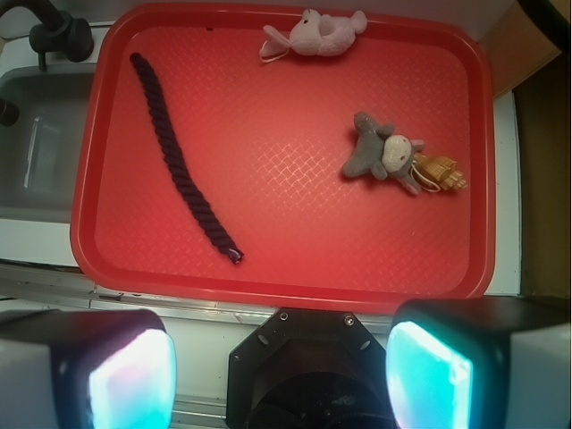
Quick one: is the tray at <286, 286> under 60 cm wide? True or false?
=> true
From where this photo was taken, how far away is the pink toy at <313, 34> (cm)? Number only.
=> 27.9
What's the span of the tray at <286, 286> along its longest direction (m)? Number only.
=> 0.418
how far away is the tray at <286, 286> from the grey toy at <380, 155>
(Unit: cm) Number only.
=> 15.3
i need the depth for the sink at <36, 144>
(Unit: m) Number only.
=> 0.320
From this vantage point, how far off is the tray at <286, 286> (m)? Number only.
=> 0.285
